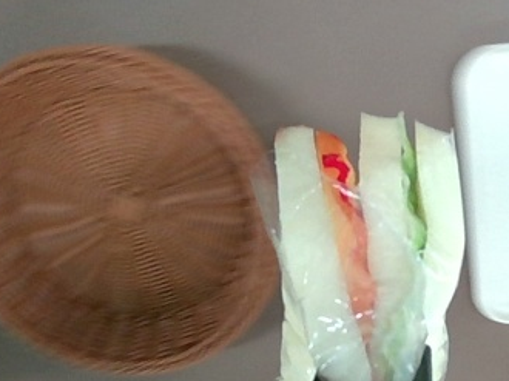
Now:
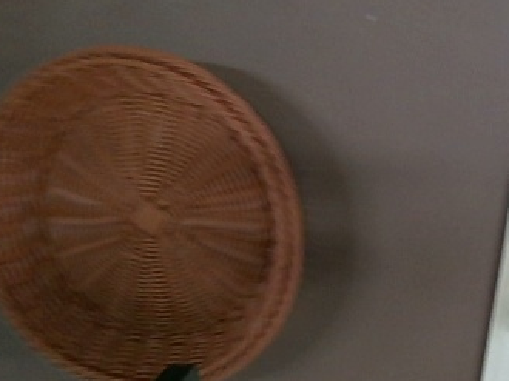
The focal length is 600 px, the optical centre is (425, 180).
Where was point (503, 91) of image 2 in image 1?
[425, 2]
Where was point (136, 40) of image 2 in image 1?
[61, 41]
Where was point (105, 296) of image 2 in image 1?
[107, 292]
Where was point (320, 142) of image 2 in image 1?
[267, 94]
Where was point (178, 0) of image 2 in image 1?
out of view
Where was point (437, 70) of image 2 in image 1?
out of view
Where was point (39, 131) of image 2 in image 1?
out of view
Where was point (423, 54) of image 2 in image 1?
out of view
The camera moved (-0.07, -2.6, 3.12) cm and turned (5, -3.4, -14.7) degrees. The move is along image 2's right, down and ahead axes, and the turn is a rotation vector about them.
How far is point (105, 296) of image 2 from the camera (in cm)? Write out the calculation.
In image 1: (107, 292)
Lens distortion: small
Without the rotation = (107, 292) rotated by (-5, 3.4, 14.7) degrees = (123, 263)
Disparity in y = 263 − 296 = -33 px
Pixels from centre = 263 − 180 = 83 px
Depth = (focal length × move down − pixels from centre × move ahead) ÷ disparity = (600 × (-2.6) − 83 × 3.12) ÷ (-33) = (-1560 − 258.96) ÷ (-33) = -1818.96 ÷ (-33) = 55.1 cm
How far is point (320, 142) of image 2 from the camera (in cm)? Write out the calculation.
In image 1: (267, 94)
Lens distortion: small
Without the rotation = (267, 94) rotated by (-5, 3.4, 14.7) degrees = (325, 115)
Disparity in y = 115 − 142 = -27 px
Pixels from centre = 115 − 180 = -65 px
Depth = (focal length × move down − pixels from centre × move ahead) ÷ disparity = (600 × (-2.6) − (-65) × 3.12) ÷ (-27) = (-1560 − (-202.8)) ÷ (-27) = -1357.2 ÷ (-27) = 50.3 cm
